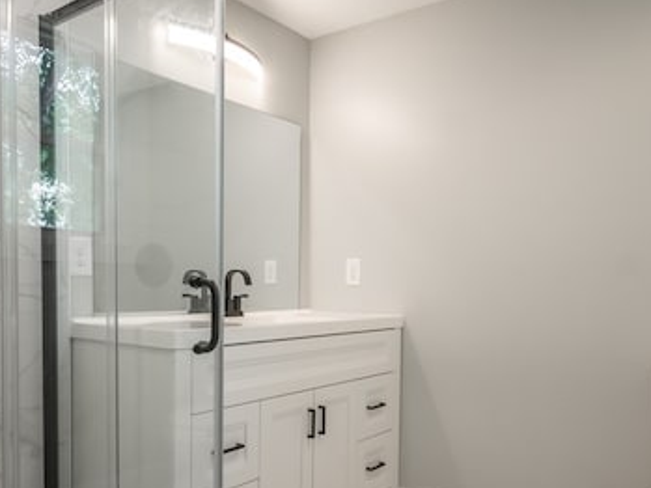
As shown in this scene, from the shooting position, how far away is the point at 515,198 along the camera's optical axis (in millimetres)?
2166

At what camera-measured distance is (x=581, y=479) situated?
193 cm

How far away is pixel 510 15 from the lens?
7.41ft

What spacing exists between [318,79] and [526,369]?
1673mm

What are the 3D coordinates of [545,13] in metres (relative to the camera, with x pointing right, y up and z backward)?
(0.84, 0.86, -2.17)

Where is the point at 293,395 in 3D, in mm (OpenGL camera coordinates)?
(-104, -516, -1861)

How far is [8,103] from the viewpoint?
1419 millimetres

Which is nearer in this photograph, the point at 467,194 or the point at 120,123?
the point at 120,123

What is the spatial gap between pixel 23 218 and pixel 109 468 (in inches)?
29.5

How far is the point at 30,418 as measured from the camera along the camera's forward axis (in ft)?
5.37

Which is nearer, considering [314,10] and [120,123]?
[120,123]

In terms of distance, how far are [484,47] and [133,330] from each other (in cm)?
172

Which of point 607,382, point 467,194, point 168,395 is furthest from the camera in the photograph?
point 467,194

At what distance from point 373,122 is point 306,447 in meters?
1.46

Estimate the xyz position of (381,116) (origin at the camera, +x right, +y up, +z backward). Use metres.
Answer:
(0.26, 0.56, -2.57)

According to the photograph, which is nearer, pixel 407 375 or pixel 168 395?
pixel 168 395

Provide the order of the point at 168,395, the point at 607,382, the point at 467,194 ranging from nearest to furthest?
the point at 168,395, the point at 607,382, the point at 467,194

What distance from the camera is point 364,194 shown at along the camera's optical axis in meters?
2.58

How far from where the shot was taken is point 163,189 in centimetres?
168

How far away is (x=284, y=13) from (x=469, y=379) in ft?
5.85

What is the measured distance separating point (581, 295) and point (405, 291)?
2.38 feet

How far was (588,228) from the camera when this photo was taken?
2.00m

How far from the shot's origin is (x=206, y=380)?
4.96 feet
